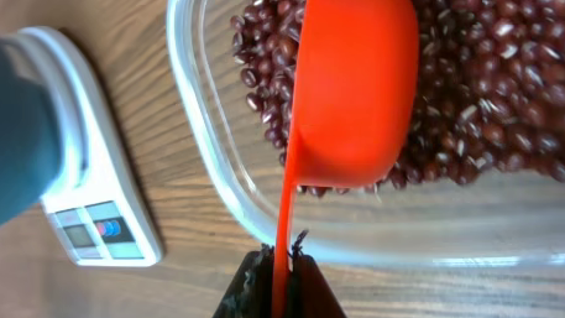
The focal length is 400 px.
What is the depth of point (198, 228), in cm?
29.5
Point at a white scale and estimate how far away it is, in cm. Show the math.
Location: (92, 202)
Endpoints: (26, 29), (117, 265)
Size in the image = sqrt((117 - 26)^2 + (265 - 29)^2) = 253 px
Actual size ≈ 21.3 cm
Distance = focal length * actual size / size in the image = 400 * 21.3 / 253 = 33.7 cm
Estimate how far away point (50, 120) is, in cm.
29.0
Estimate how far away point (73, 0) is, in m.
0.323
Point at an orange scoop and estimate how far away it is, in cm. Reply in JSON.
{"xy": [356, 78], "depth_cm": 9.8}
